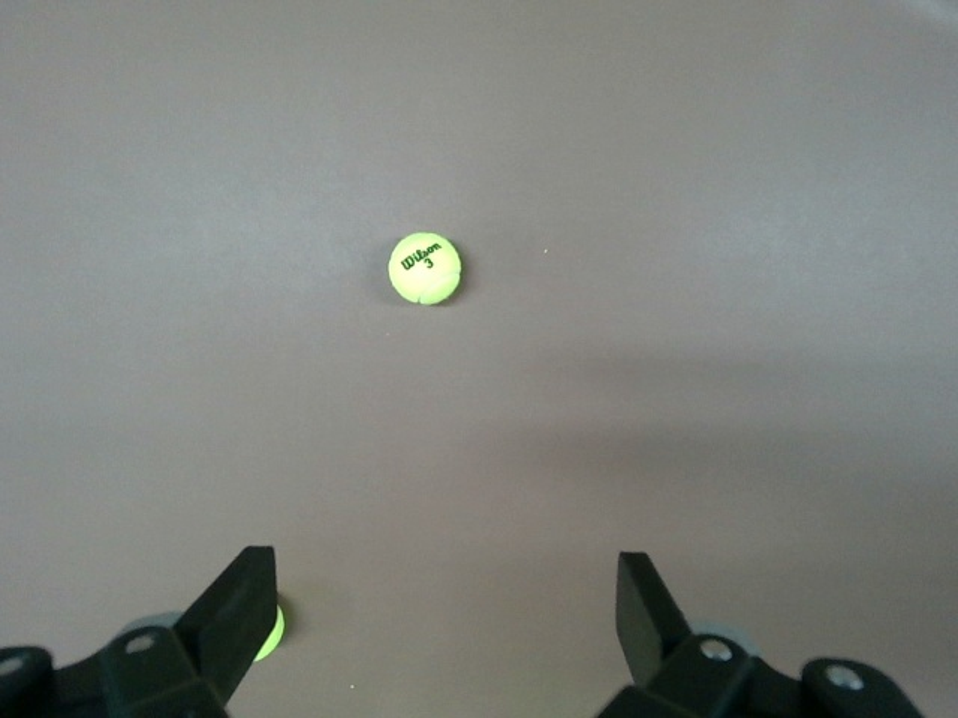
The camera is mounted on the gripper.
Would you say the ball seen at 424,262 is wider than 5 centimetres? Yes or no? Yes.
